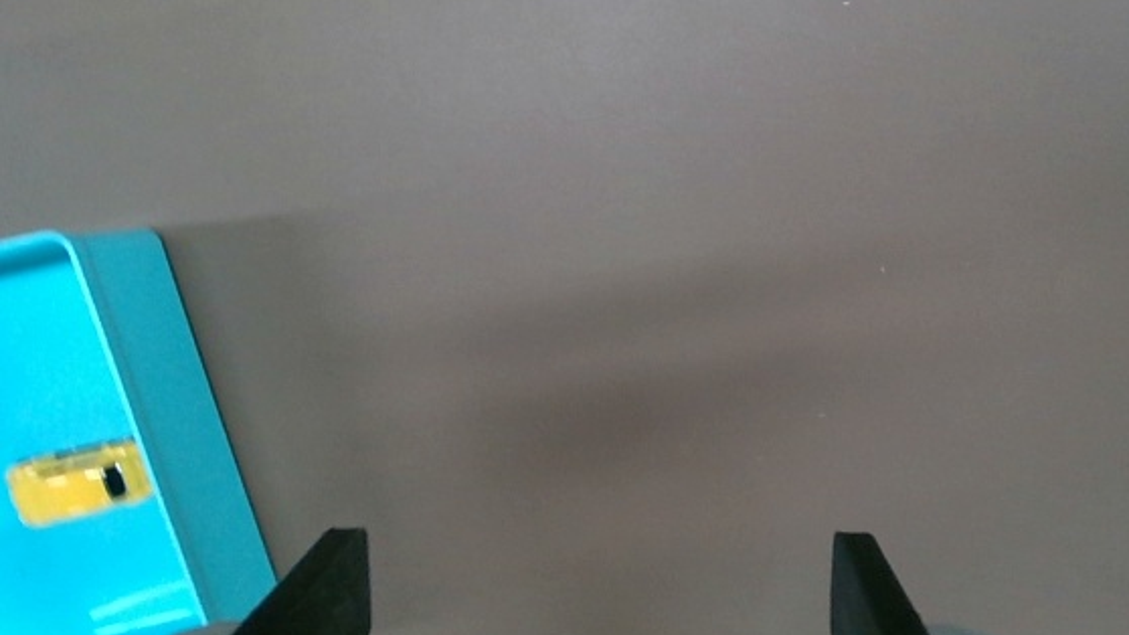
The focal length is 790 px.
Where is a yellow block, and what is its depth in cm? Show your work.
Location: (77, 484)
Endpoints: (72, 452), (87, 517)
Apparent span = √((87 − 72)² + (517 − 452)²) = 67 px
True span ≈ 4.8 cm
Depth = focal length × true span ÷ apparent span = 790 × 4.8 ÷ 67 = 56.6 cm
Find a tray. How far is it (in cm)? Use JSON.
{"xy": [193, 423], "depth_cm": 54.5}
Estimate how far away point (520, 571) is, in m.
0.62
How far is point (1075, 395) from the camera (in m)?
0.61
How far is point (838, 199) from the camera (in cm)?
57.4
